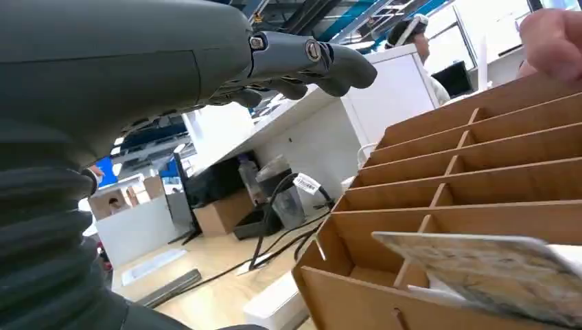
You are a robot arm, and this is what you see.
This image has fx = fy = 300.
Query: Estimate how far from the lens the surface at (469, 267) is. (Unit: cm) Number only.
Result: 8.1
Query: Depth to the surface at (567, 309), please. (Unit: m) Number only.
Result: 0.074
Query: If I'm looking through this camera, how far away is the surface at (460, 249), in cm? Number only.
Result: 7.4
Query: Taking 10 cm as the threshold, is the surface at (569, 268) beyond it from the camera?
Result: no
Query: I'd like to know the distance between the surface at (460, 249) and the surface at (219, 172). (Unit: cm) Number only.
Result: 98.5
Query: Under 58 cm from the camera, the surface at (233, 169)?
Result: no
